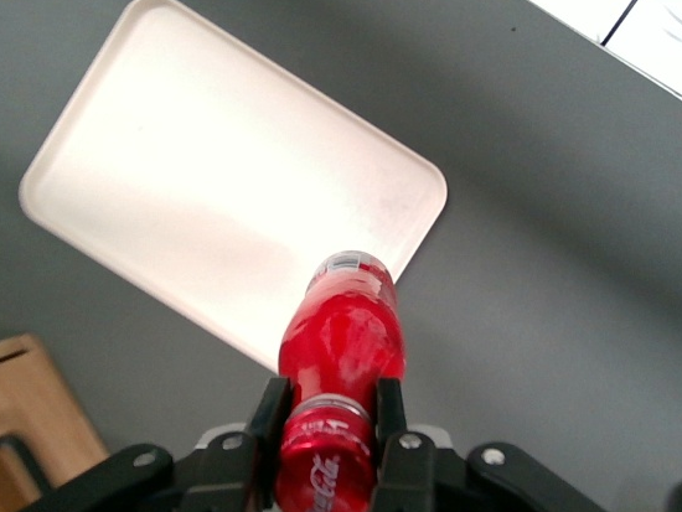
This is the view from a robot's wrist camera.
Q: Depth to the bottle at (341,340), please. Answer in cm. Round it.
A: Approx. 16 cm
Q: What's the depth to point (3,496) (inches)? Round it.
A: Approx. 16 in
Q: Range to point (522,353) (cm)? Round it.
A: Approx. 51 cm
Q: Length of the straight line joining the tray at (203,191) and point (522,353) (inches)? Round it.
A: Approx. 15 in
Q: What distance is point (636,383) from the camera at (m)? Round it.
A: Approx. 0.51 m
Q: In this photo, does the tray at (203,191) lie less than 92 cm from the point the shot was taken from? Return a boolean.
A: True
